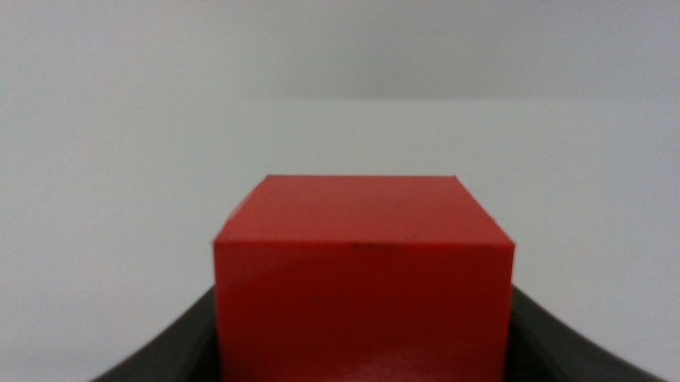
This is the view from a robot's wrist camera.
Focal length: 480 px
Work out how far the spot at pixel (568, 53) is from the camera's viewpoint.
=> ~18.9 centimetres
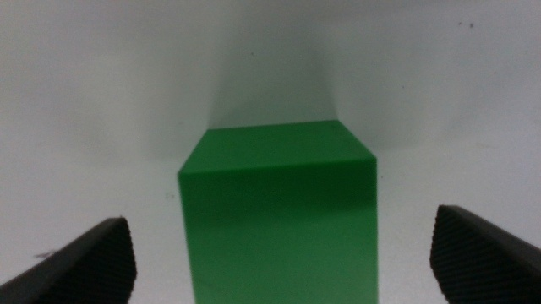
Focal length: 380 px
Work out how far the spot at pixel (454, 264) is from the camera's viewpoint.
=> ~11.5 centimetres
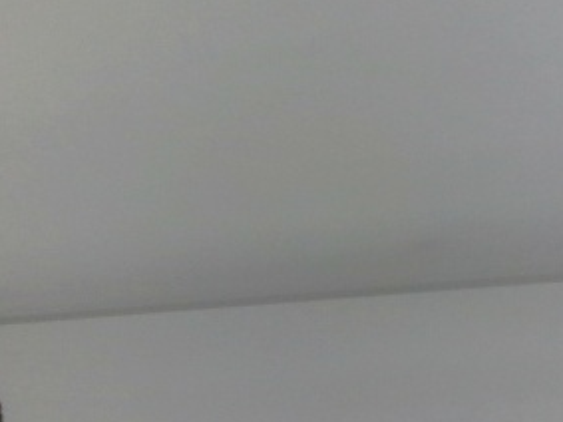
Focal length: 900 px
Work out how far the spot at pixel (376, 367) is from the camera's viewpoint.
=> ~52.0 centimetres
